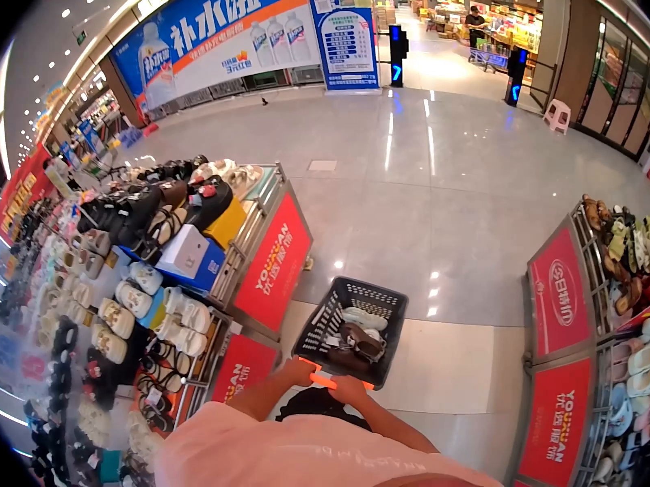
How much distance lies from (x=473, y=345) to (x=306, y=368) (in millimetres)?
1229

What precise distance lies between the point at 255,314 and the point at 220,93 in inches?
213.57

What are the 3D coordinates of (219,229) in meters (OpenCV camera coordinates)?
(-0.413, -0.053, 0.913)

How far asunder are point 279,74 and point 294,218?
3.967 m

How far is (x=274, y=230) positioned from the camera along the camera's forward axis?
1.252m

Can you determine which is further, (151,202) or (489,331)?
(489,331)

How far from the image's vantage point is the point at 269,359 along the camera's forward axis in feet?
4.260

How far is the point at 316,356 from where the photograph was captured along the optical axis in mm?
1269

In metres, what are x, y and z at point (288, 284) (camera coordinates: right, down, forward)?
(-0.220, 0.246, 1.497)

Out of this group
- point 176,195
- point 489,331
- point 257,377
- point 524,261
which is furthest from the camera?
point 524,261

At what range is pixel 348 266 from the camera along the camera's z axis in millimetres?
1838

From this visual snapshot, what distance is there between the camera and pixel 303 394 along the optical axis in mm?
866

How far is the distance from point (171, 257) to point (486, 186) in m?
2.308

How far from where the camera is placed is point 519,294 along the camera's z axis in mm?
1428

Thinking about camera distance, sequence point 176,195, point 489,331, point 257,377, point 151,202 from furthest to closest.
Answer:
point 489,331
point 257,377
point 176,195
point 151,202

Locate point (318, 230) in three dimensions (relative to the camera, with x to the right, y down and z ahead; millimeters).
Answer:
(-55, -102, 2030)

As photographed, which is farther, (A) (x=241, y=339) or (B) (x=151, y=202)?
(A) (x=241, y=339)

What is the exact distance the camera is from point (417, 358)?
129.9 centimetres

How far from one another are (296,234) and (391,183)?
1101 mm

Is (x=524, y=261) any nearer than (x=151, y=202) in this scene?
No

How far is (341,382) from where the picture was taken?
62.2 centimetres

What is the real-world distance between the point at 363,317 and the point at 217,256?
899 mm

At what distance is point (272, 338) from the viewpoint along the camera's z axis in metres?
1.330
